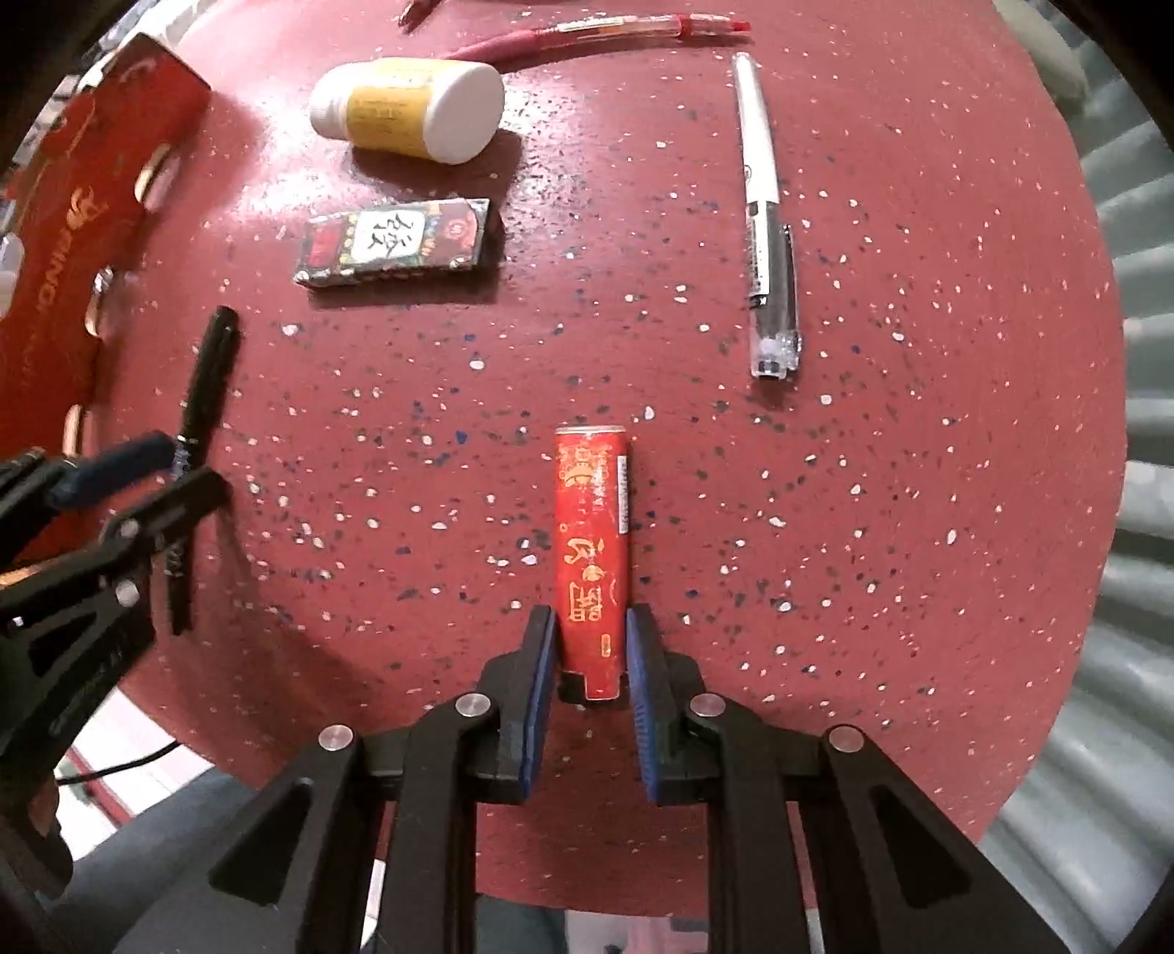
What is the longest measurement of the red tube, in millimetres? 76 mm
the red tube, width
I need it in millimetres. 20 mm
